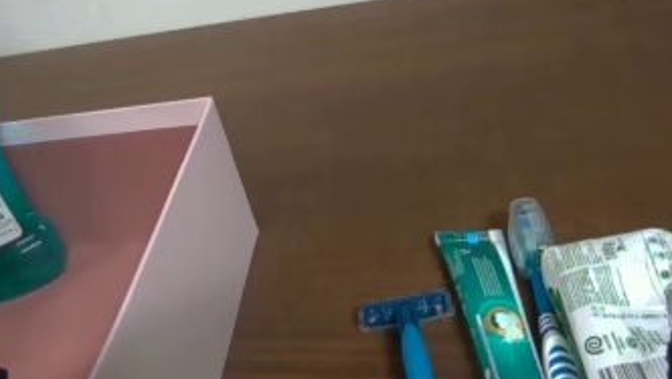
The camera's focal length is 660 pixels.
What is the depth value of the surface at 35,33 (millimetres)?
Approximately 663 millimetres.
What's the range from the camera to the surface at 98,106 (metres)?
0.549 metres, roughly.
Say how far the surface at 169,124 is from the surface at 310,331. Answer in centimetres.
approx 12.5 centimetres
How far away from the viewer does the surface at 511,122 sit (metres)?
0.422 metres or so.
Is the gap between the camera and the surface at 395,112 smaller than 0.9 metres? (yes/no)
yes
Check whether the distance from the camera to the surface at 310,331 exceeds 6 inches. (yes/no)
yes
